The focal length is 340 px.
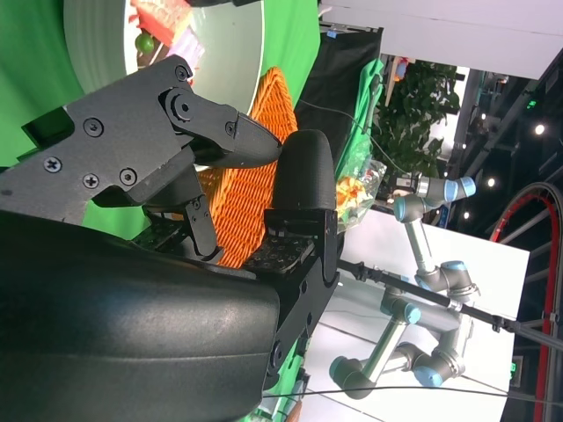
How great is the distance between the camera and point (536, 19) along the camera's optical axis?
6.503 feet

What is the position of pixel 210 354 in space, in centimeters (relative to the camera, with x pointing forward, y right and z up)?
(8.2, -1.8, -3.5)

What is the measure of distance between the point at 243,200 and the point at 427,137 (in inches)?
169.04

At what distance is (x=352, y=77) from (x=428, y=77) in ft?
11.950

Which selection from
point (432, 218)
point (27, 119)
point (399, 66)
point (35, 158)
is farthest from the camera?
point (432, 218)

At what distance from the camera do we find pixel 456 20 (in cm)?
212.3

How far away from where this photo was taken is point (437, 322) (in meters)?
1.598

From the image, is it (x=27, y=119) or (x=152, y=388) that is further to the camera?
(x=27, y=119)

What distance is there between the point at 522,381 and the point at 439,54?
3871 millimetres

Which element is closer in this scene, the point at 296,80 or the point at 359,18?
the point at 296,80

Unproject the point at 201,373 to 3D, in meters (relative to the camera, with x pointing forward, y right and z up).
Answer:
(0.080, -0.020, -0.039)

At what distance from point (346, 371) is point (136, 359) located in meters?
1.530

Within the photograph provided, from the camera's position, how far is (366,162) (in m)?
1.129

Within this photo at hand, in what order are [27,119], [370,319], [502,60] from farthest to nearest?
[502,60] > [370,319] > [27,119]

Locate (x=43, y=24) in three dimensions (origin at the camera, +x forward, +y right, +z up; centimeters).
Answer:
(23.2, -16.8, 12.8)

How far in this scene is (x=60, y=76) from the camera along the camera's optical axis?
252 mm

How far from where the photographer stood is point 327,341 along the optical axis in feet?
6.041

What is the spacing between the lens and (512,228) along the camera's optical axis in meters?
6.010

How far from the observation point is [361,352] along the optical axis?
1803 mm

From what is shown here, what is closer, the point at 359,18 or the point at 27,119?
the point at 27,119

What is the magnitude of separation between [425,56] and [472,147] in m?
4.652

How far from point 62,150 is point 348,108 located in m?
1.108

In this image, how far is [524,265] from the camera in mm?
1918
